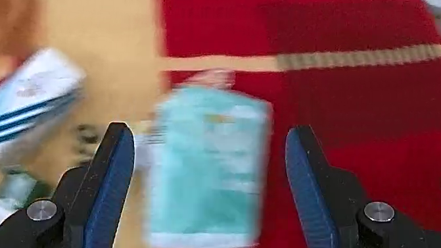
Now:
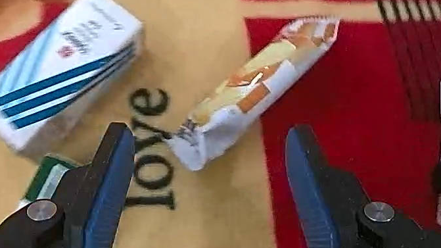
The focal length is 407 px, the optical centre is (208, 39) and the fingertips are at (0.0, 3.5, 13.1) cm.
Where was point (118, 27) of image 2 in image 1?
[65, 76]
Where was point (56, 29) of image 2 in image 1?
[18, 77]
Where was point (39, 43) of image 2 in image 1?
[5, 87]
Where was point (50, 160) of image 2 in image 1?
[13, 173]
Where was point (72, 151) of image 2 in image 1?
[32, 168]
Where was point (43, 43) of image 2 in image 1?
[9, 86]
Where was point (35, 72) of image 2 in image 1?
[2, 107]
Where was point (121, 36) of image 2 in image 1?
[64, 83]
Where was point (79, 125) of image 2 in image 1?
[37, 147]
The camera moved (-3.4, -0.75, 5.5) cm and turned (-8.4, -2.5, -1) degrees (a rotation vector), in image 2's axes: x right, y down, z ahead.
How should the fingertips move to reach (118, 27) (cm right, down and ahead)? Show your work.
Same point in image 1: (65, 76)
Lens distortion: too large to triangulate
Estimated depth ≈ 15.9 cm
Right of the camera = (x − centre x) × depth / focal length = (118 − 208) × 15.9 / 407 = -3.5 cm
Down from the camera = (y − centre y) × depth / focal length = (27 − 39) × 15.9 / 407 = -0.5 cm
From the fingertips = (right, down, depth) − fingertips = (-3.5, -0.5, 15.9) − (0.0, 3.5, 13.1) = (-3.5, -4.0, 2.8) cm
Between the fingers? no
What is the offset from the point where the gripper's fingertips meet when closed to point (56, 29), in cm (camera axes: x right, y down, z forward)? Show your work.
Same point in image 1: (18, 77)
Lens distortion: too large to triangulate
Estimated depth ≈ 15.3 cm
Right of the camera ≈ -6.0 cm
Down from the camera ≈ -0.4 cm
From the fingertips = (right, down, depth) − fingertips = (-6.0, -0.4, 15.3) − (0.0, 3.5, 13.1) = (-6.0, -3.9, 2.2) cm
Between the fingers? no
